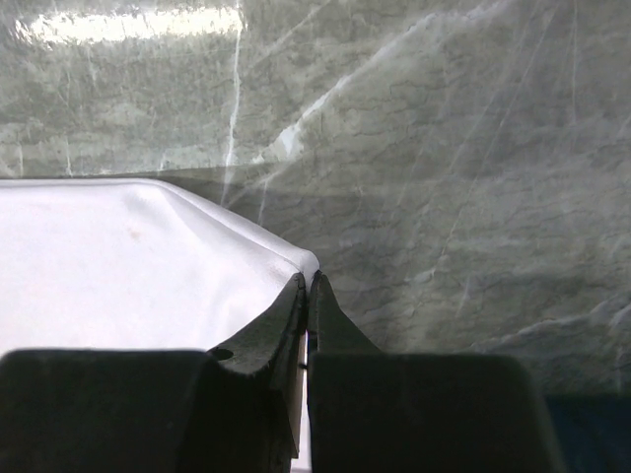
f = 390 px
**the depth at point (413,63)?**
6.5 inches

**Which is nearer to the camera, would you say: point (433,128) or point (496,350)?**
point (433,128)

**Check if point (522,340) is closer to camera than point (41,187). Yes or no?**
no

